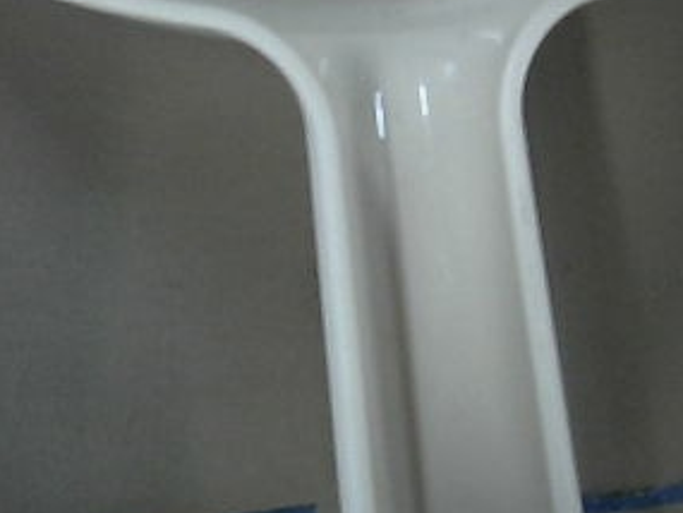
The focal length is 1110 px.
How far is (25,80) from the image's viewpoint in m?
0.211

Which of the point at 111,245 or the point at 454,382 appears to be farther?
the point at 111,245

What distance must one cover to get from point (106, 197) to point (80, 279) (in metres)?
0.016

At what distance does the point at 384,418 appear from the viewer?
13.9 cm

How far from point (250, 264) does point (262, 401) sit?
26 mm

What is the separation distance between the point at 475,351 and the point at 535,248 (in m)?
0.015

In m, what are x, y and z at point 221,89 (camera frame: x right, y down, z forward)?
(-0.023, -0.032, 0.211)

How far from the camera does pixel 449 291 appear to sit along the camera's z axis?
143mm

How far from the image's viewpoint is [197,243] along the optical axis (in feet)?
0.694

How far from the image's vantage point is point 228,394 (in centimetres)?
21.2

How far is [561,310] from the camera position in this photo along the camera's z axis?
21.2cm

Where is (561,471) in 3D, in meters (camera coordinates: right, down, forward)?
(0.027, 0.027, 0.137)

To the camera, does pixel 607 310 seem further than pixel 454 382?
Yes

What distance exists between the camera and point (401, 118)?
0.488 feet

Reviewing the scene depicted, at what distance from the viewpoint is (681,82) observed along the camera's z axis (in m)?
0.212

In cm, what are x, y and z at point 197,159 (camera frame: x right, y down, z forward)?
(-2.7, -1.8, 21.1)

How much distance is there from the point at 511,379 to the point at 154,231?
0.307 ft

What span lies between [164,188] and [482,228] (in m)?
0.086

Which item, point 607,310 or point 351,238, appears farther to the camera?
point 607,310

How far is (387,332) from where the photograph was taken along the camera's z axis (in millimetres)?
143
